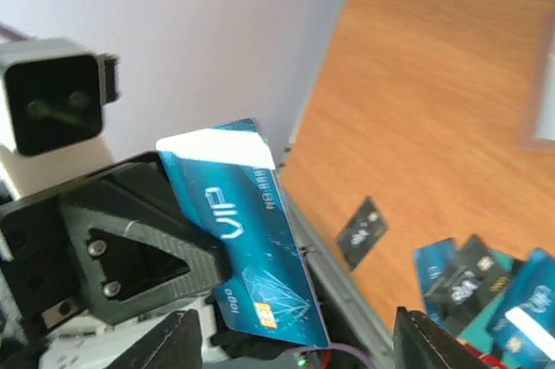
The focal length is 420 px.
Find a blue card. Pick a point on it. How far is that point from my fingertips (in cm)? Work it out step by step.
Where the fingertips would meet: at (297, 332), depth ≈ 9.5 cm
Blue card: at (219, 166), depth ≈ 14.3 cm
Forward = object depth - fingertip depth = 14.3 - 9.5 = 4.8 cm
Right of the fingertips ≈ -2.6 cm
Down from the fingertips ≈ -3.9 cm
Distance = √(forward² + right² + down²) = √(4.8² + (-2.6)² + (-3.9)²) = 6.7 cm
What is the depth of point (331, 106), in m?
0.59
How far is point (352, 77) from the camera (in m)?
0.56
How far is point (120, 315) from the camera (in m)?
0.19
